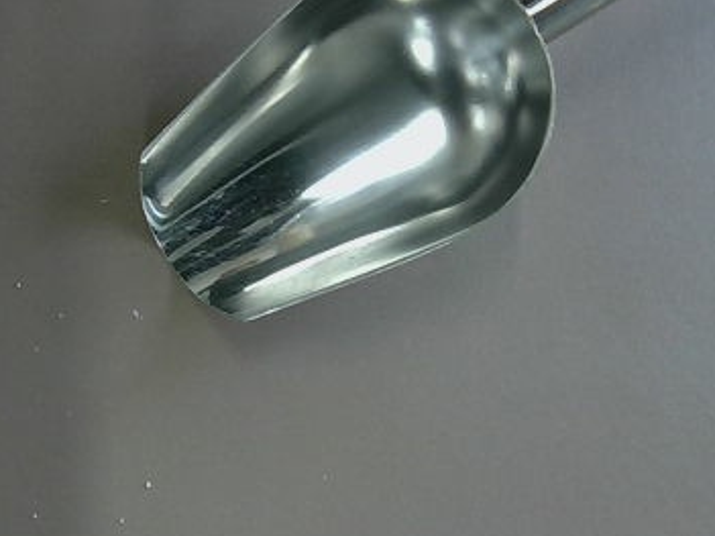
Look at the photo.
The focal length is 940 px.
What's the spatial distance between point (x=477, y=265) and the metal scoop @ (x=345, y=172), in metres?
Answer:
0.068 m
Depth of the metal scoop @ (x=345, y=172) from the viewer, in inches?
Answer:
12.8 in
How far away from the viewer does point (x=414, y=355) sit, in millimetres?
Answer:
357 mm
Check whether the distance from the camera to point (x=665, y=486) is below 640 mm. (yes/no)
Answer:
Yes
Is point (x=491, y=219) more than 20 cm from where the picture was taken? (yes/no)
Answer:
Yes
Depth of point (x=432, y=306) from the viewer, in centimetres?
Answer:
35.8 cm
